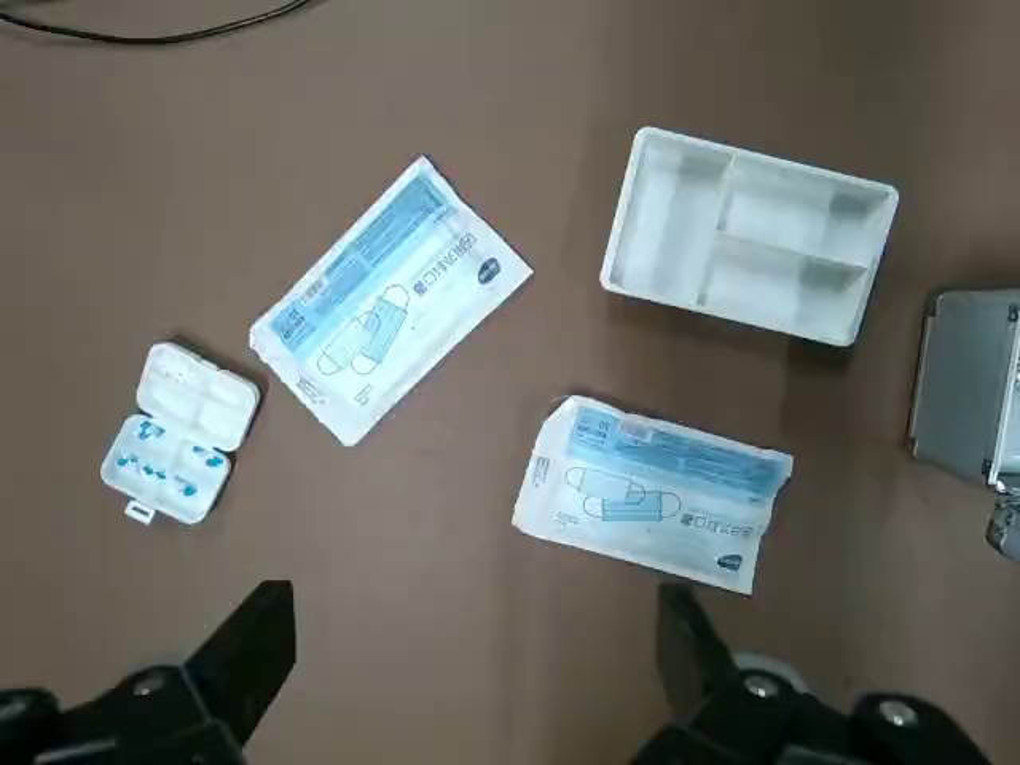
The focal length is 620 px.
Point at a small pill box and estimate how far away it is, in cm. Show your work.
Location: (168, 461)
Endpoints: (126, 419), (230, 463)
Apparent size = √((230 − 126)² + (463 − 419)²) = 113 px
Real size ≈ 11.0 cm
Distance = focal length × real size / apparent size = 620 × 11.0 / 113 = 60.4 cm
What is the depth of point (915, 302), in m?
0.575
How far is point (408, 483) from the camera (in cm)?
60.9
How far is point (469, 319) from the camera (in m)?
0.583
